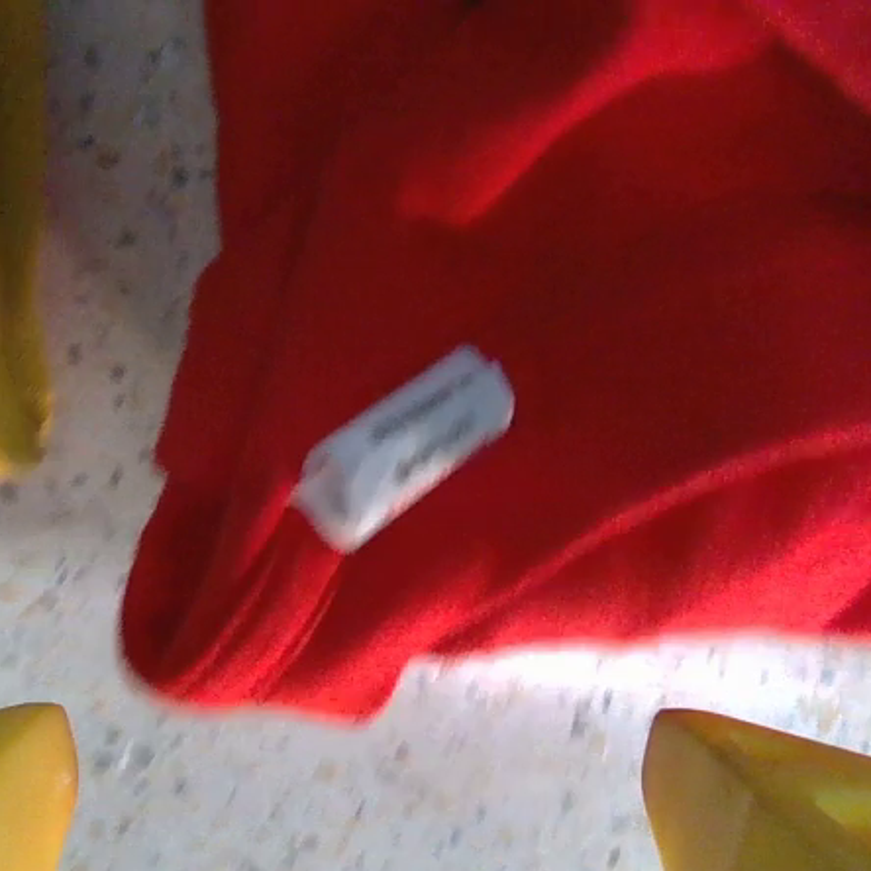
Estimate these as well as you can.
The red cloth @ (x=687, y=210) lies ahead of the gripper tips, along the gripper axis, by 0.03 metres.
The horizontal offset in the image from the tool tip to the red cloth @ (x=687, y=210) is 0.04 metres right.
